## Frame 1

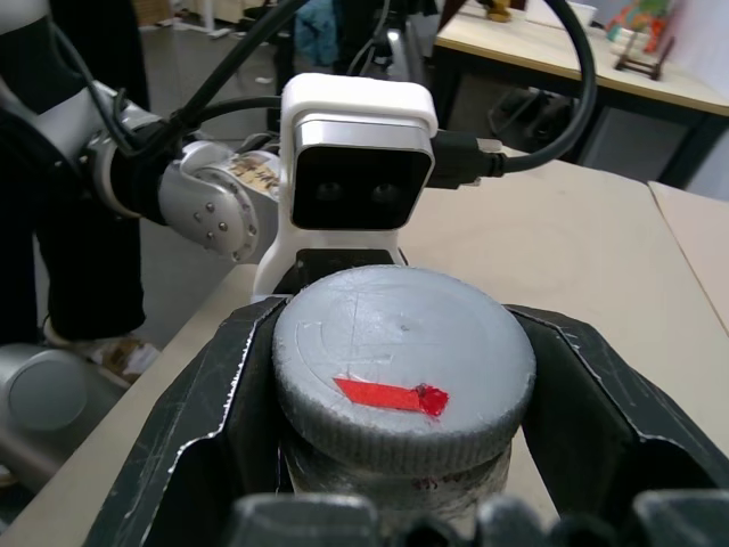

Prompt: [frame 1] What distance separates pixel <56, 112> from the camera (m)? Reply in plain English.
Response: I'd say 0.252 m.

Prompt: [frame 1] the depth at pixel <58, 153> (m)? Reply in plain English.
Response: 0.258 m or so.

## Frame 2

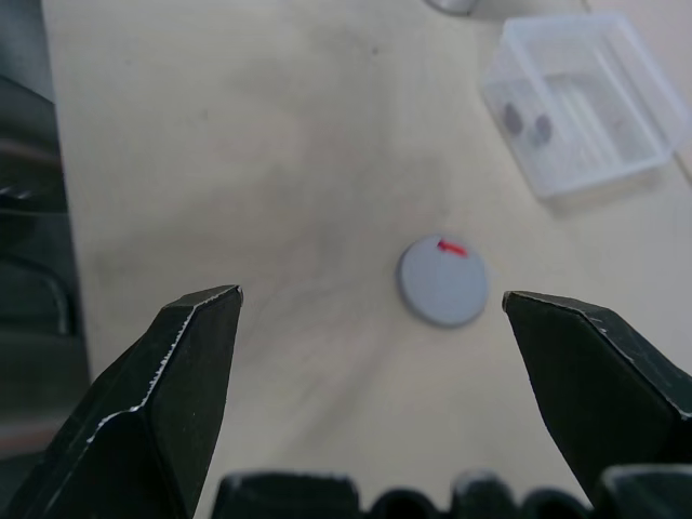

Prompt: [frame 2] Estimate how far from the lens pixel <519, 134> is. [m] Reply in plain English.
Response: Roughly 0.276 m.

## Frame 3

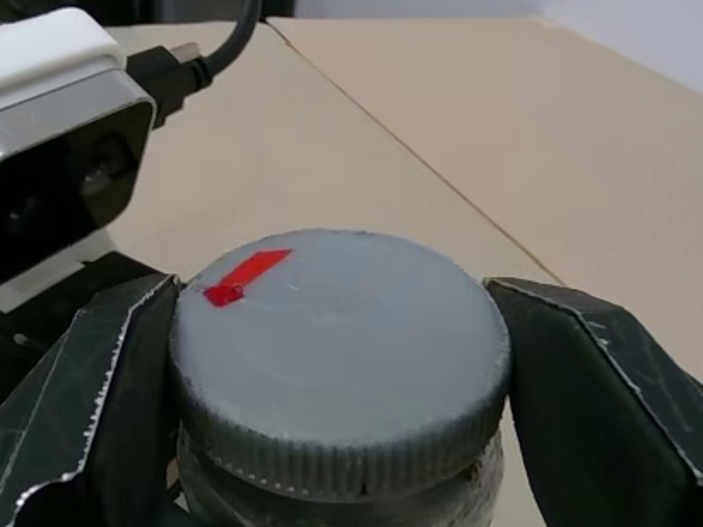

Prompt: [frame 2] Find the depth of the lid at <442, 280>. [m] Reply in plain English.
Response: Approximately 0.226 m.

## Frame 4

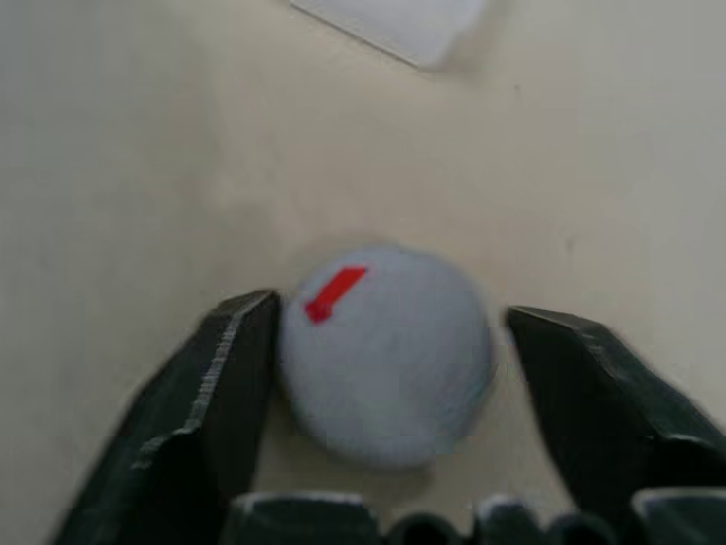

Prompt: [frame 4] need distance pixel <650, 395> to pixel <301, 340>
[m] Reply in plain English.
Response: About 0.060 m, straight-line.

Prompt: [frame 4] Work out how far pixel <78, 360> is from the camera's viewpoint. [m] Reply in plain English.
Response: Maybe 0.089 m.

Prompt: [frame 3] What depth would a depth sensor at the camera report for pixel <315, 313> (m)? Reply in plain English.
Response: Roughly 0.094 m.

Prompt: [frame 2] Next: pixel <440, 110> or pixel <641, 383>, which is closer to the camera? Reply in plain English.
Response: Should be pixel <641, 383>.

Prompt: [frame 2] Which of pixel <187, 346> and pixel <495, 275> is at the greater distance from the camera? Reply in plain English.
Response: It would be pixel <495, 275>.

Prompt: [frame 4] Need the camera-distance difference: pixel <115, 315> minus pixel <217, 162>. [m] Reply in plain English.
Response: Around -0.024 m, I think.

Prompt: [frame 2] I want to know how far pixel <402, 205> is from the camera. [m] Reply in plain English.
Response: Close to 0.238 m.

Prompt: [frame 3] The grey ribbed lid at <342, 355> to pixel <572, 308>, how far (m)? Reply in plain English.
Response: The distance is about 0.029 m.

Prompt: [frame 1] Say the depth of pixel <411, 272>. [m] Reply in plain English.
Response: Close to 0.099 m.

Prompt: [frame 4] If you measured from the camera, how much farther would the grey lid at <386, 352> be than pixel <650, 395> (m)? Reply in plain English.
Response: The grey lid at <386, 352> is 0.024 m farther back.

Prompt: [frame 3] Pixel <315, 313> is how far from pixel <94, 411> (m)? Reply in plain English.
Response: 0.037 m or so.

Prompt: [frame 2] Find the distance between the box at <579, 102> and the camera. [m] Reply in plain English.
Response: The box at <579, 102> sits about 0.308 m away.

